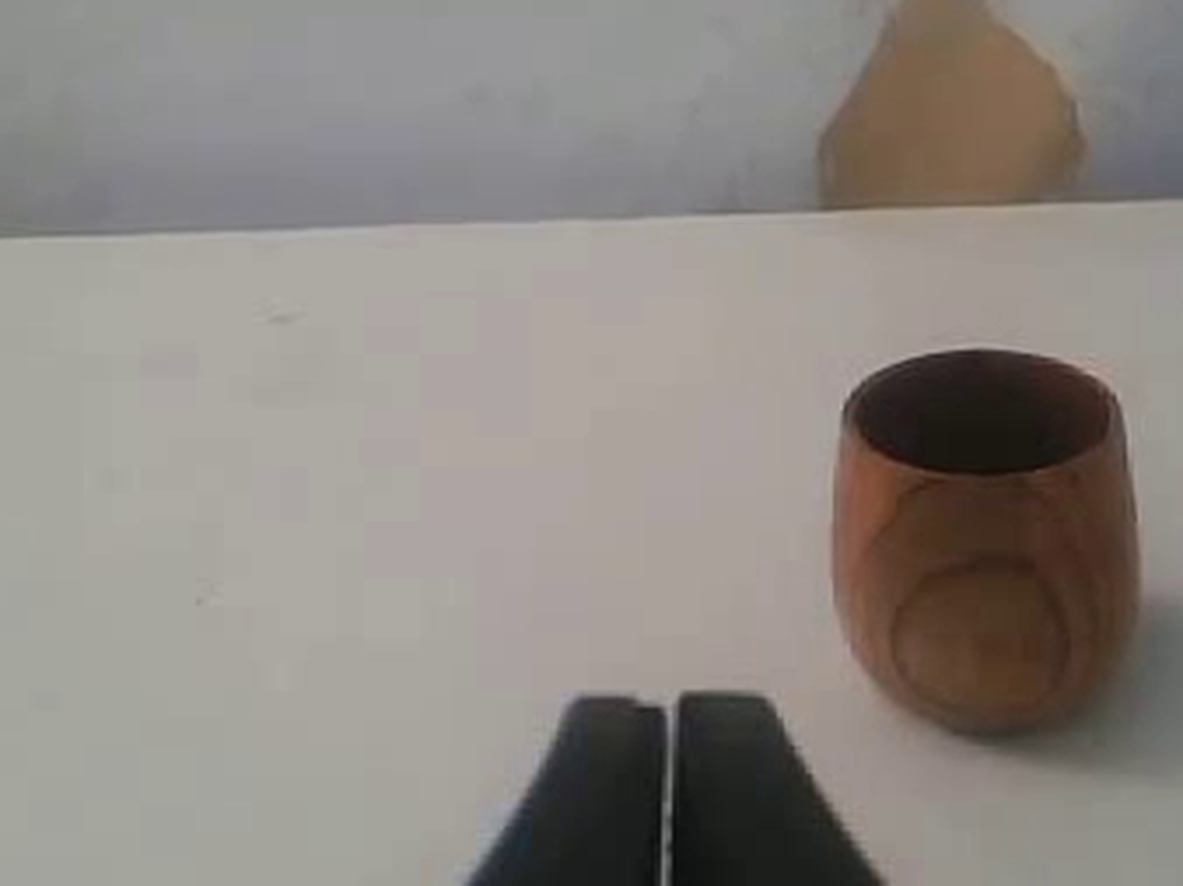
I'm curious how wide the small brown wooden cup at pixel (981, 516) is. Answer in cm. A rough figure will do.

7cm or so.

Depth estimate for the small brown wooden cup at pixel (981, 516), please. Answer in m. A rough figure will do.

I'd say 0.39m.

